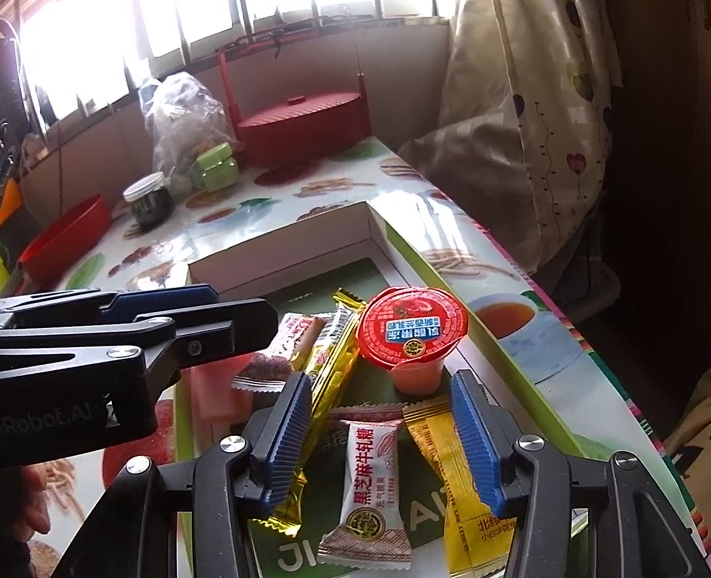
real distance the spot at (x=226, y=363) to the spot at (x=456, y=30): 77 cm
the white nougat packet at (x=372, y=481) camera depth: 11 cm
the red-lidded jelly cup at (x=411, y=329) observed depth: 14 cm
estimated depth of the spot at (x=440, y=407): 14 cm
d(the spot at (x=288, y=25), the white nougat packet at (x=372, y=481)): 76 cm
